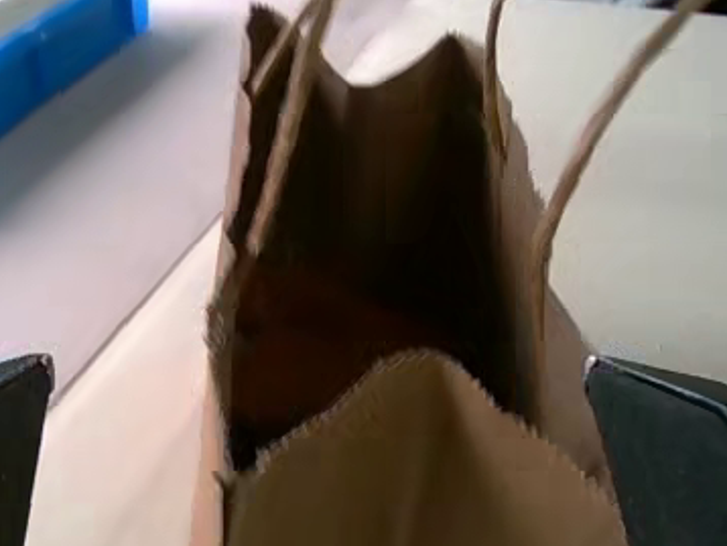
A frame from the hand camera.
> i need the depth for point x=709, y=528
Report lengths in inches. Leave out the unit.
3.2
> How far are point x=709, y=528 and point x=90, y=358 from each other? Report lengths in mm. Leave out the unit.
282
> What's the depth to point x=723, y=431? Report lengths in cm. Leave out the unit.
8.0
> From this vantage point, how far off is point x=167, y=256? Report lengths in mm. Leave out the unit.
386
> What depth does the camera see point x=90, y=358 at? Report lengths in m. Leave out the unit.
0.321
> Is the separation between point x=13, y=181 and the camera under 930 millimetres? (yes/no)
Yes.
